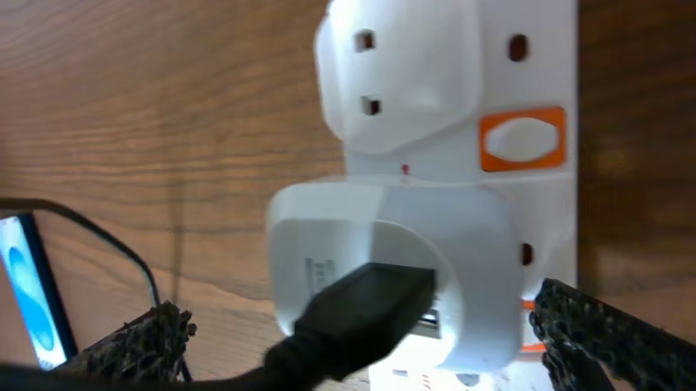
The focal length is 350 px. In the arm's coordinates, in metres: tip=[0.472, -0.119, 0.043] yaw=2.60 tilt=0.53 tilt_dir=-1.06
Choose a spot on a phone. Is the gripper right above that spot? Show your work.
Phone: pixel (27, 267)
Where the gripper would land: (406, 260)
Gap right in the picture ≈ -0.339 m
Gap up in the picture ≈ -0.069 m
Picture right, in the arm's axes = (cos(yaw), sin(yaw)) = (cos(2.60), sin(2.60)) = (-0.857, 0.516)
Picture up, in the arm's axes = (-sin(yaw), cos(yaw)) = (-0.516, -0.857)
Move = gap right * picture right + gap up * picture up = -0.339 * (-0.857, 0.516) + (-0.069) * (-0.516, -0.857) = (0.326, -0.116) m
Goal = tip + move = (0.472, -0.119) + (0.326, -0.116) = (0.798, -0.235) m
Length of the move = sqrt(0.326^2 + (-0.116)^2) = 0.346 m
Lined up (within 0.02 m)? 0.346 >= 0.02, so no
